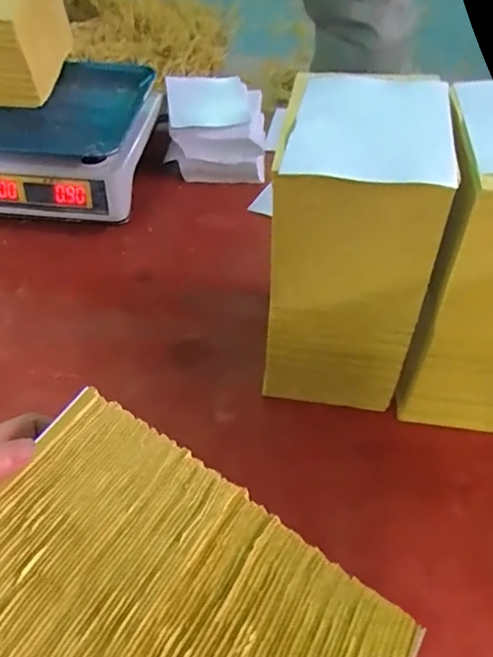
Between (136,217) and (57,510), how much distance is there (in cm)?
44.9

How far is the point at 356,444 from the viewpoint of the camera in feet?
1.498

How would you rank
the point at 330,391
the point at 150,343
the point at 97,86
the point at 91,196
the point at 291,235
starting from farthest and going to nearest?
the point at 97,86
the point at 91,196
the point at 150,343
the point at 330,391
the point at 291,235

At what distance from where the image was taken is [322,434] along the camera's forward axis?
1.520ft

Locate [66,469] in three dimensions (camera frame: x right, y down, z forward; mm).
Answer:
(-112, 88, 319)

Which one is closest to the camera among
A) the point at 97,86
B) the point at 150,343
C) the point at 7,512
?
the point at 7,512

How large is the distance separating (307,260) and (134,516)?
20.9 cm

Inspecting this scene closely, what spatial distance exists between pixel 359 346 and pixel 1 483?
0.925 ft

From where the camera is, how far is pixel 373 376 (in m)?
0.448

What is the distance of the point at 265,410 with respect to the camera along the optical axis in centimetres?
48.4

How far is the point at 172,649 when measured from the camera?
0.831 feet

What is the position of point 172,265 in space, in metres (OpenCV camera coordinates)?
(-0.092, -0.078, 0.633)

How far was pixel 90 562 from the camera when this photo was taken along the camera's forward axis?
279 mm

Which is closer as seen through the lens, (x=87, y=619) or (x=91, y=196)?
(x=87, y=619)

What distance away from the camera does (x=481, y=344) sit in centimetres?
40.3

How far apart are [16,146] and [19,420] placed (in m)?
0.373

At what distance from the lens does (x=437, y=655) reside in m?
0.353

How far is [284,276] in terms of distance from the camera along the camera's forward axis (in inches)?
15.40

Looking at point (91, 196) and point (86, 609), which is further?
point (91, 196)

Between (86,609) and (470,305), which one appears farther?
(470,305)

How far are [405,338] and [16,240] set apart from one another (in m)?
0.490

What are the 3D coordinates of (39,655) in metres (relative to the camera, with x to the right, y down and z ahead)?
(-0.101, 0.160, 0.250)

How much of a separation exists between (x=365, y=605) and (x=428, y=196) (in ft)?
0.804
